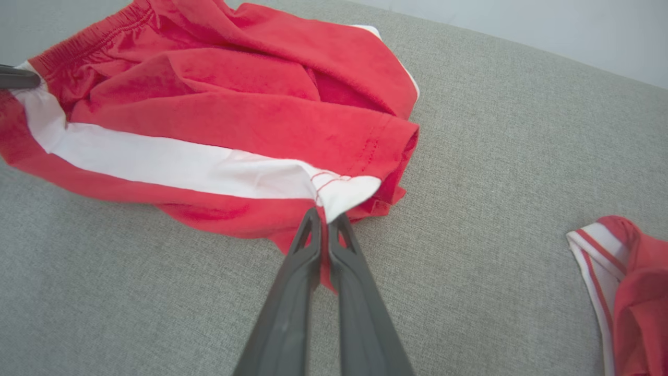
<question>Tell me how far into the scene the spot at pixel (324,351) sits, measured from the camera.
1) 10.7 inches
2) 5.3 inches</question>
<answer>2</answer>
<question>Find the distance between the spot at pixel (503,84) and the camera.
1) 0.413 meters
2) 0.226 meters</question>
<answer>2</answer>
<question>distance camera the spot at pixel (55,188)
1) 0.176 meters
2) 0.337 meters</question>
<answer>1</answer>
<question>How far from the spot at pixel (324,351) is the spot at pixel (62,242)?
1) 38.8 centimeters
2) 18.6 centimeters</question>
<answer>2</answer>
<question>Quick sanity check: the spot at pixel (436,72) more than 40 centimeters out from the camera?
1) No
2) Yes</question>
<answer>1</answer>
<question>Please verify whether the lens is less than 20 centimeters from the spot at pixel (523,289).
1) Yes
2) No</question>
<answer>1</answer>
